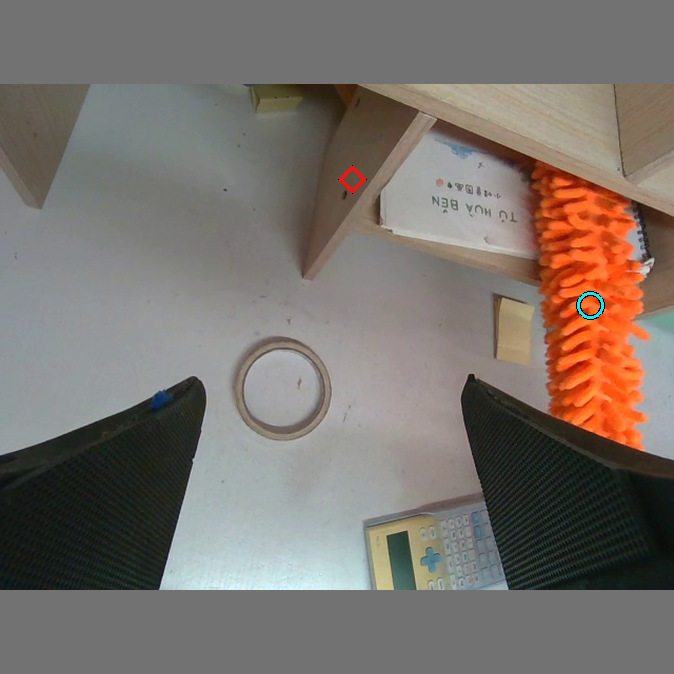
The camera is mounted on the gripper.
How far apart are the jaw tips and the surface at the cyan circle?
Roughly 25.4 cm.
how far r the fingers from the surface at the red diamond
That's about 21.7 cm.
